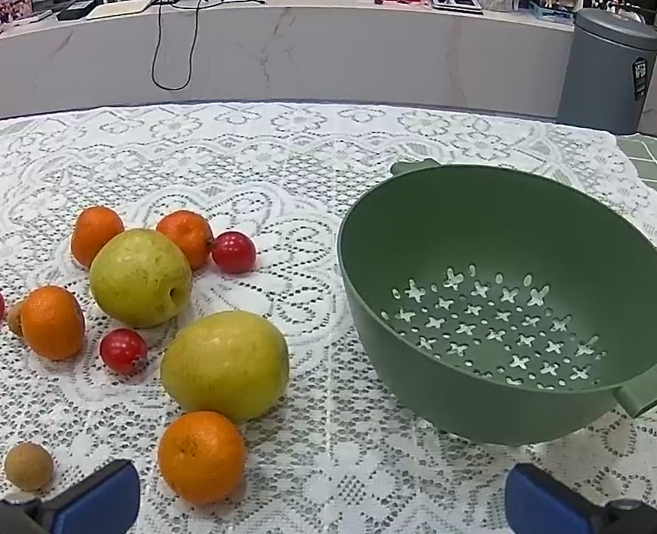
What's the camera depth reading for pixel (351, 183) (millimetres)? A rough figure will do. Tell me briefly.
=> I'd say 511 mm.
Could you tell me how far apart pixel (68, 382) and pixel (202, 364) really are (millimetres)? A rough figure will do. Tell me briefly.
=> They're about 115 mm apart.
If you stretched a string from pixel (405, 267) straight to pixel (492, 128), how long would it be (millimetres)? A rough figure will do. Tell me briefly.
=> It's about 315 mm.
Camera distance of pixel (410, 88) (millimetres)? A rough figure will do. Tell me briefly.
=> Approximately 1650 mm.
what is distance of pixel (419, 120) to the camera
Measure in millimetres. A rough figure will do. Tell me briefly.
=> 625 mm, roughly.
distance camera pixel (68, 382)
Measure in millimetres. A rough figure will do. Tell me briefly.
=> About 327 mm from the camera.
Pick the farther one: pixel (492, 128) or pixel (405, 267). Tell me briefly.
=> Pixel (492, 128) is the more distant one.
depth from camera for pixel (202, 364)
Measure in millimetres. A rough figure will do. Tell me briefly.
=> Pixel (202, 364) sits about 277 mm away.
